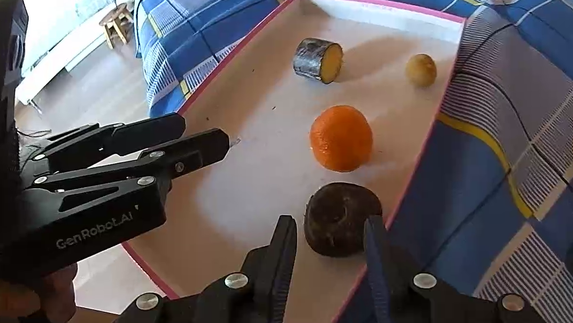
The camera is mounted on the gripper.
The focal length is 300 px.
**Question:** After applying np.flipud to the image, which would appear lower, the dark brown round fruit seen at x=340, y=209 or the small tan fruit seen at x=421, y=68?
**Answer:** The small tan fruit.

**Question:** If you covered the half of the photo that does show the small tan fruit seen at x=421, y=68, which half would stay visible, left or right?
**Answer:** Left.

